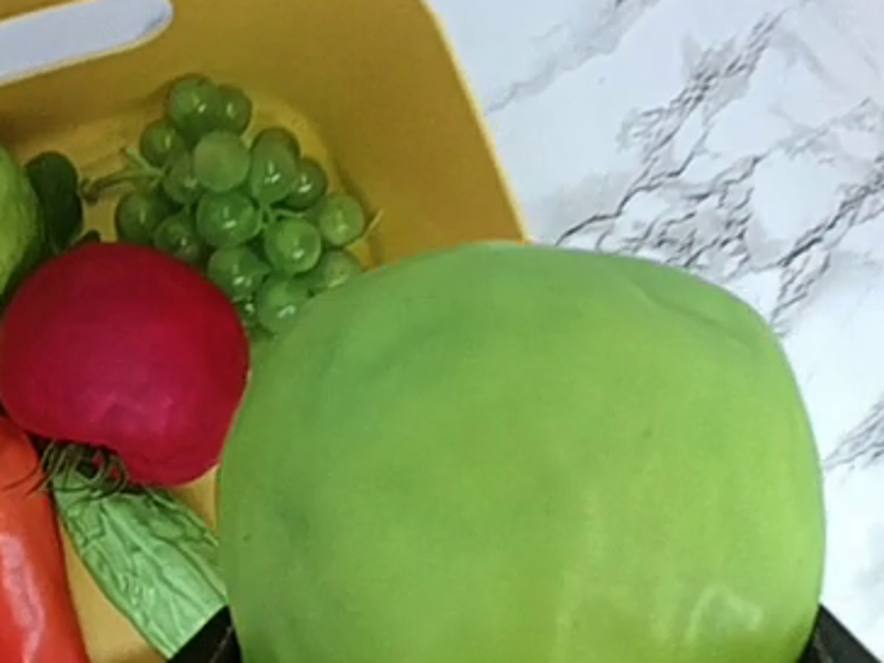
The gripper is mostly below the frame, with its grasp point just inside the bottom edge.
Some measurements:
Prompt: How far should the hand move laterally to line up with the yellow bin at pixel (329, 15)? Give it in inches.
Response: Estimate: 2.2 inches to the left.

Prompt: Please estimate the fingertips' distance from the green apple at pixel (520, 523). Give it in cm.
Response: The gap is 3.5 centimeters.

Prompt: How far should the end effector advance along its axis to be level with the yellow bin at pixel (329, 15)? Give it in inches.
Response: Still 6.8 inches.

